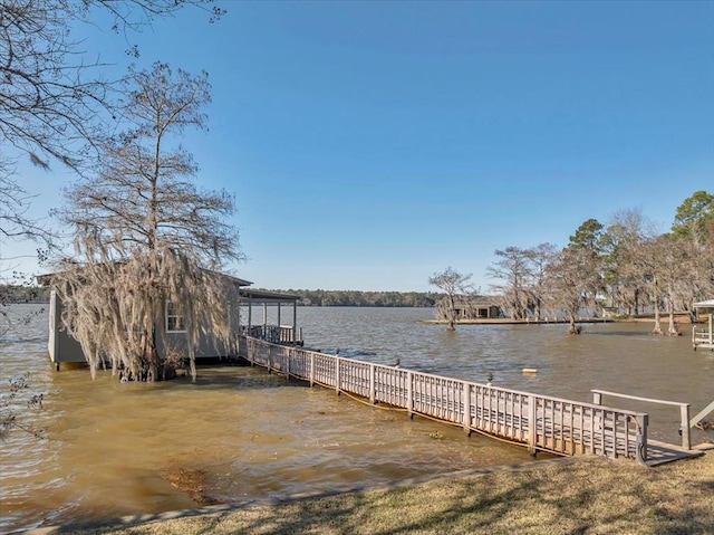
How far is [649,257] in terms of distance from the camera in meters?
38.5

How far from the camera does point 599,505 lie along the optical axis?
190 inches

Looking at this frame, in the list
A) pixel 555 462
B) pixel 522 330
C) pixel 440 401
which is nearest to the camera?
pixel 555 462

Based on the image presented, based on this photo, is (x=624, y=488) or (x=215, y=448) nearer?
(x=624, y=488)

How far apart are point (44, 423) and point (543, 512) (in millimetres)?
10083

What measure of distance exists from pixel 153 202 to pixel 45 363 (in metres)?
10.2

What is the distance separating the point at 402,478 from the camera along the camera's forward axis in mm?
6953

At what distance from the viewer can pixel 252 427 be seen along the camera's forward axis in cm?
1009

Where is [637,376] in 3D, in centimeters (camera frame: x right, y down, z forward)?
(973, 379, 1734)

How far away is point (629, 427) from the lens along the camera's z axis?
297 inches

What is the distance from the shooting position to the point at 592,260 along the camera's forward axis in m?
48.3

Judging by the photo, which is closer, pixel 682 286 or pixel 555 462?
pixel 555 462

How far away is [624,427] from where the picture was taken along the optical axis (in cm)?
682

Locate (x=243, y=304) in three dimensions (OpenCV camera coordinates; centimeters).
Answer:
(-562, 183, 2480)

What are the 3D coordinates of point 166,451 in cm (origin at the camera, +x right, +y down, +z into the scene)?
(-318, 308, 836)

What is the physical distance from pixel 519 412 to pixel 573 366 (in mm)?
13662

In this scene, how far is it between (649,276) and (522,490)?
5472cm

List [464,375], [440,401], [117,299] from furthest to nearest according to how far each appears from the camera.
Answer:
[464,375] > [117,299] > [440,401]

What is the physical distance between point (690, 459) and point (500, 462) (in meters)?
2.48

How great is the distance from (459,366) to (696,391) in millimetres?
8442

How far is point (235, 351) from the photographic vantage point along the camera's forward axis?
1984cm

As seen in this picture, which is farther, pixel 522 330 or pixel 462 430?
pixel 522 330

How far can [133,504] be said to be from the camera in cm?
601
